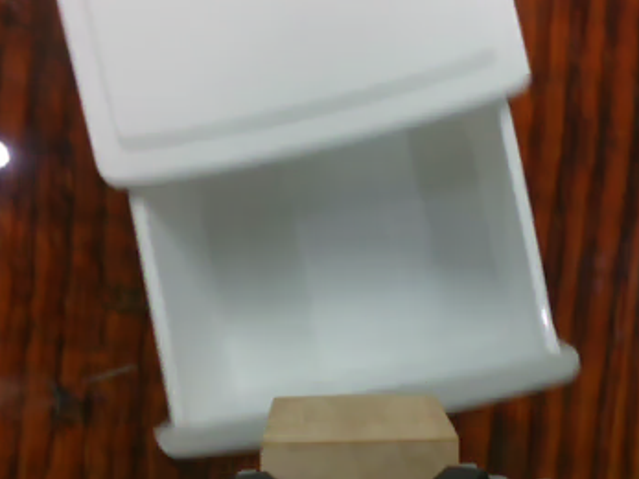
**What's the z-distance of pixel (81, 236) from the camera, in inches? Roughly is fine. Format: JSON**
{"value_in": 19}

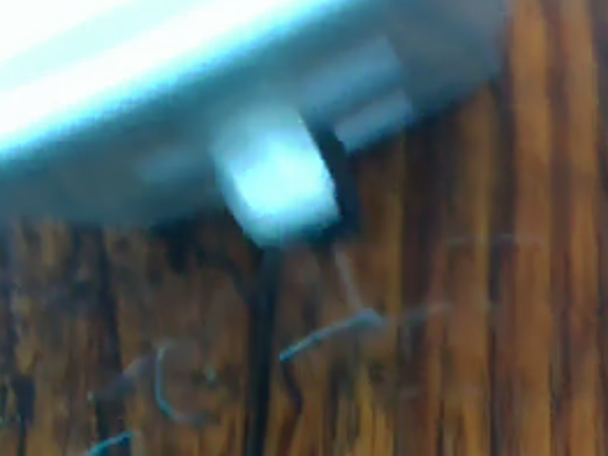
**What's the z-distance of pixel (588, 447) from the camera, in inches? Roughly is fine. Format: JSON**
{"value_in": 16}

